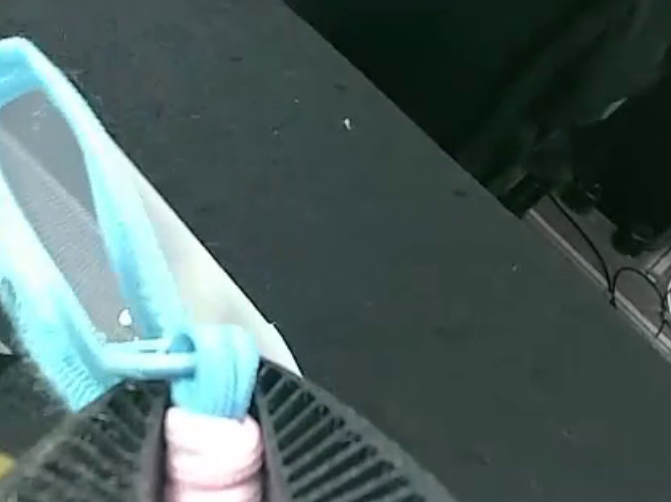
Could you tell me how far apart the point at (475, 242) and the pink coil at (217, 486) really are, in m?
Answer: approximately 0.362 m
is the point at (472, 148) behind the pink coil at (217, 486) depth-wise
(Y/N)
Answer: Y
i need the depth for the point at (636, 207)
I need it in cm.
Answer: approximately 159.1 cm
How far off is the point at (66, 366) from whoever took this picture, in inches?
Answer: approximately 5.2 in
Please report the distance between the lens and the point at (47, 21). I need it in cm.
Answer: approximately 42.8 cm
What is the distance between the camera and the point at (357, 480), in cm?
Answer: approximately 9.7 cm
